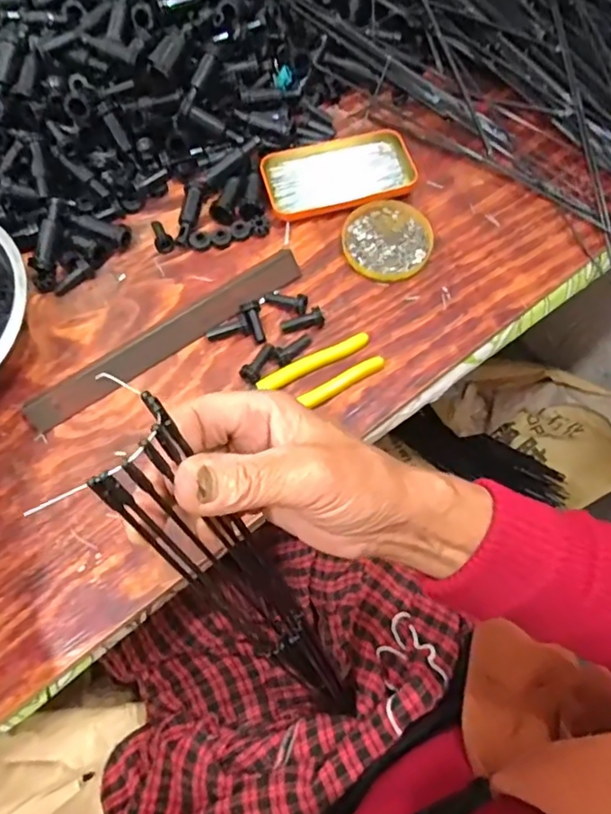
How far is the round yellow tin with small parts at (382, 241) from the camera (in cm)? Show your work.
Edge pixels: (340, 240), (434, 240)
Physical size ≈ 8.8 cm
Size in the image = 434 - 340 = 94 px
Focal length ≈ 560 px
Distance = focal length × physical size / size in the image = 560 × 8.8 / 94 = 52.4 cm
